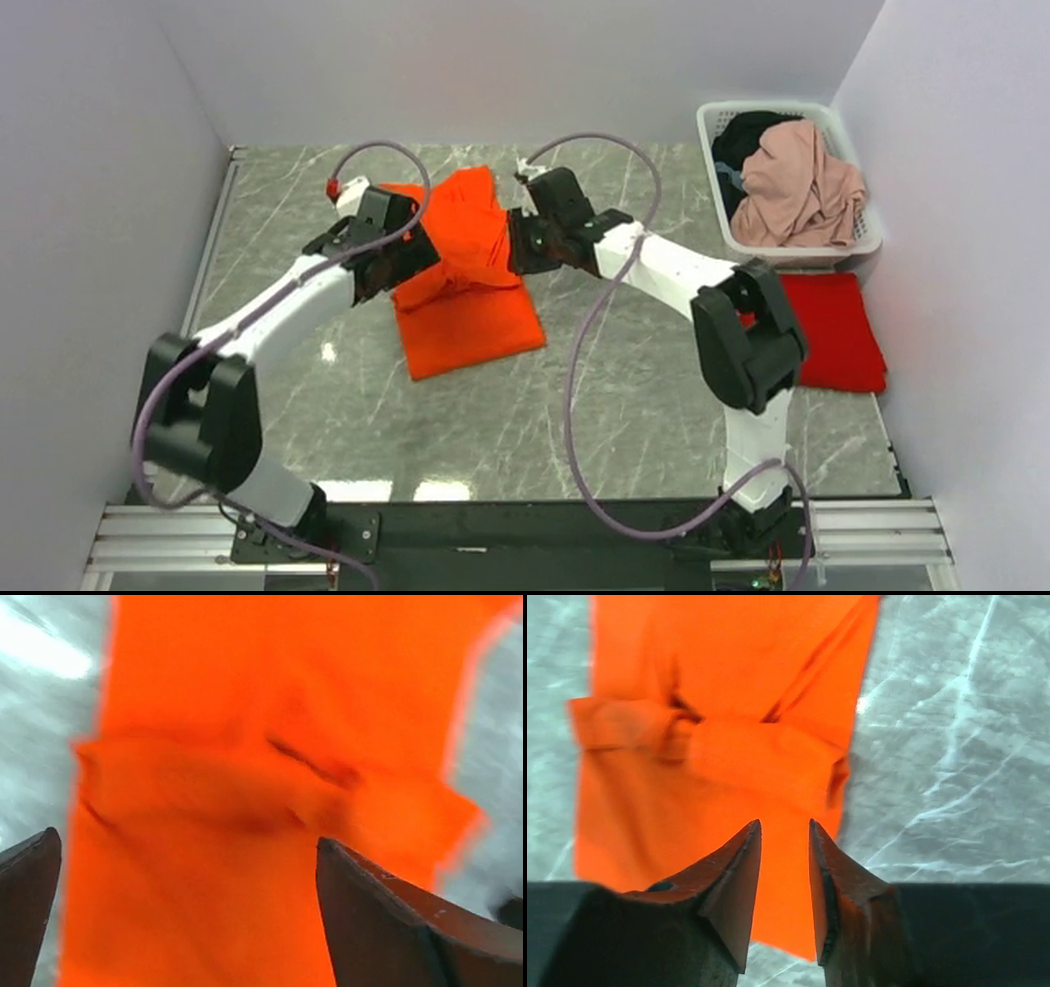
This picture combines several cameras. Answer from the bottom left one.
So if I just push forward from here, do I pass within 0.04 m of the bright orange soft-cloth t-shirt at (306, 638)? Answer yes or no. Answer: No.
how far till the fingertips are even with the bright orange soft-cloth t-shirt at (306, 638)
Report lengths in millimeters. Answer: 136
